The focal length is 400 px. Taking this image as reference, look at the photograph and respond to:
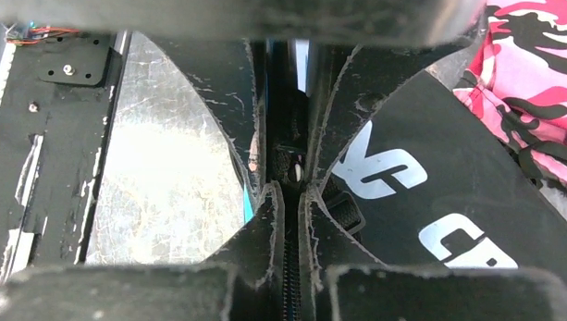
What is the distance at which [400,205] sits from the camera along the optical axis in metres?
0.377

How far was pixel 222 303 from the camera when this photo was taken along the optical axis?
0.117 feet

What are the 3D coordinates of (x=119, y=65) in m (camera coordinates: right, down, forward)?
(-0.178, -0.104, 0.439)

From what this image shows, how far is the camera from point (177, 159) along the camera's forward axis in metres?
0.415

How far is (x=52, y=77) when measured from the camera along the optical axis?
0.429 metres

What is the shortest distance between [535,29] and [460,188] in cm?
19.5

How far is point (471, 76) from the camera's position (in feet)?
1.289

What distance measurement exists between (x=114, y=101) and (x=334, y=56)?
389 mm

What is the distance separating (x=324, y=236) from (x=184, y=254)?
0.327m

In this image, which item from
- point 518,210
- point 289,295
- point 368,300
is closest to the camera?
point 368,300

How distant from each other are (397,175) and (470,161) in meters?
0.073

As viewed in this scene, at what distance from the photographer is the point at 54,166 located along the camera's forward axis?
41.4 cm

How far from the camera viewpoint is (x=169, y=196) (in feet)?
1.335

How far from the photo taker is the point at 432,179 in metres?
0.379

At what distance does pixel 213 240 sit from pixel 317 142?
0.292 meters

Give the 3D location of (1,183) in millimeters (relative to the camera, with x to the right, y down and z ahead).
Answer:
(-282, 23, 409)

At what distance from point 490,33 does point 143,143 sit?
387mm

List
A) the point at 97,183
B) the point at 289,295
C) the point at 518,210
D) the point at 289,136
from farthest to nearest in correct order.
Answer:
the point at 97,183 → the point at 518,210 → the point at 289,136 → the point at 289,295

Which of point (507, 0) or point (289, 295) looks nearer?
point (289, 295)

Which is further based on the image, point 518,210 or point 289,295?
point 518,210

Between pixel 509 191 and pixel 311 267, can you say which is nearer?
pixel 311 267

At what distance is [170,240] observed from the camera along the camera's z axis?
1.304 feet

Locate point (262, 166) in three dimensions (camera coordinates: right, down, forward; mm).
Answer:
(-7, 2, 138)
